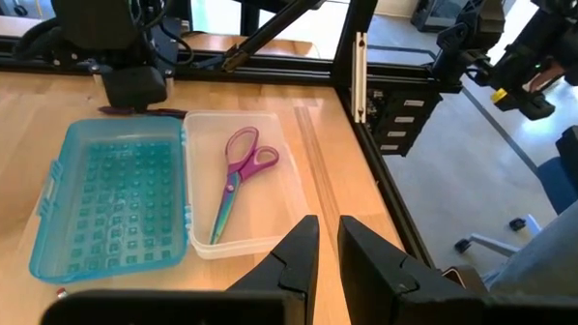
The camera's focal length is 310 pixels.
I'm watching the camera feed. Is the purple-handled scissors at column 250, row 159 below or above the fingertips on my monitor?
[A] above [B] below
[A]
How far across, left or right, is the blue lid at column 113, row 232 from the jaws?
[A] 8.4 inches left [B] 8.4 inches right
[A]
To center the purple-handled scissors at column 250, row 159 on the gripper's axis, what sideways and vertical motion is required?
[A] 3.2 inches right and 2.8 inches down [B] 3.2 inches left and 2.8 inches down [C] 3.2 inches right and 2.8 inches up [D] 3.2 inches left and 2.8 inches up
[B]
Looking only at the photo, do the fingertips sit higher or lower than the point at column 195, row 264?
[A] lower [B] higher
[B]
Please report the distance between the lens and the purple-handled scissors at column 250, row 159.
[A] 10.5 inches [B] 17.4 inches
[B]
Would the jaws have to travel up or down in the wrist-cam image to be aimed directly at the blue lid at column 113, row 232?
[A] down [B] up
[A]
